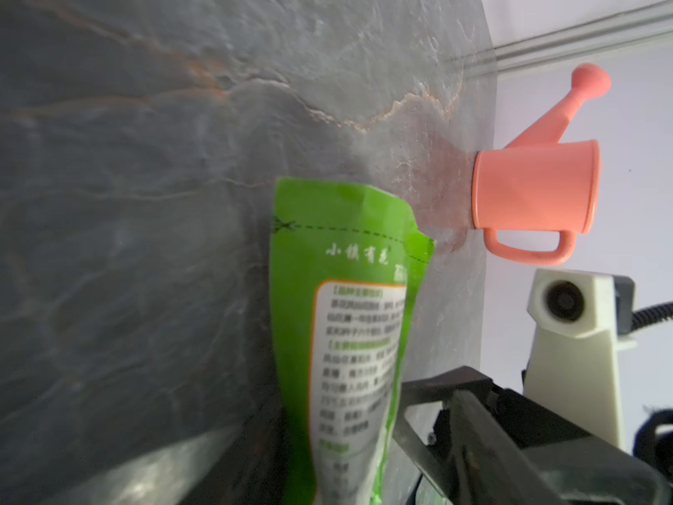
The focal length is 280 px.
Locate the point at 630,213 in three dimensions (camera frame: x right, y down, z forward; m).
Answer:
(0.440, -0.054, 0.378)

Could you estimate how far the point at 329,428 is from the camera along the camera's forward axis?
0.070 m

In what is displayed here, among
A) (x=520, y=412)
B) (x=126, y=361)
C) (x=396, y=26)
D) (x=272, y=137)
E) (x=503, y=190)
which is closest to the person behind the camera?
(x=126, y=361)

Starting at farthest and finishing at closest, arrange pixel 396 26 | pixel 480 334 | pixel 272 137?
pixel 480 334 → pixel 396 26 → pixel 272 137

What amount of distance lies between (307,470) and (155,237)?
0.065 m

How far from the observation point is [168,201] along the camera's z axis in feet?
0.227

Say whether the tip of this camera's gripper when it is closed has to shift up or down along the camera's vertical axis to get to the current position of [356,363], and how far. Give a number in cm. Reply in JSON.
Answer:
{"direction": "up", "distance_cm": 2.4}

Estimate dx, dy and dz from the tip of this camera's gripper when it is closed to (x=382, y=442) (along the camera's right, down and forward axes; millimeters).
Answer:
(3, 1, -16)

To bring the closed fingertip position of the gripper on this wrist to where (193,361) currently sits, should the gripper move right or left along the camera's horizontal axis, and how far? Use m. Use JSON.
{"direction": "left", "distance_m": 0.046}

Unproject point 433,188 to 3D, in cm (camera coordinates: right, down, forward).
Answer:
(7.6, -4.6, 21.1)

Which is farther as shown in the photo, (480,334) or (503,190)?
(480,334)

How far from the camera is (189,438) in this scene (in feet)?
0.254

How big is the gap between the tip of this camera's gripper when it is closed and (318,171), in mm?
81

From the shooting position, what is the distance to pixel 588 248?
0.410 meters

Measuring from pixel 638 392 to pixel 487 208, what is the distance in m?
0.387

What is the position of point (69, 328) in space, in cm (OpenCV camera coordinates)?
(-4.9, 1.3, 5.8)

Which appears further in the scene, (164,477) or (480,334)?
(480,334)

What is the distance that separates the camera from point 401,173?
0.164 metres

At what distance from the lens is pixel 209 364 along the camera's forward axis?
0.263 feet

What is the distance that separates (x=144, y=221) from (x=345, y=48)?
0.319 ft

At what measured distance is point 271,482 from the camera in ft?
0.205

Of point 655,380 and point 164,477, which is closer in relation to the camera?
point 164,477

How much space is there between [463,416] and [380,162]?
0.111 meters

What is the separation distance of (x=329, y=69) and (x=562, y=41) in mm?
507

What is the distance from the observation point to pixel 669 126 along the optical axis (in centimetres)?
34.6

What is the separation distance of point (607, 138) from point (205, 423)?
0.578 m

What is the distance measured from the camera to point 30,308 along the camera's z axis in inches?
2.13
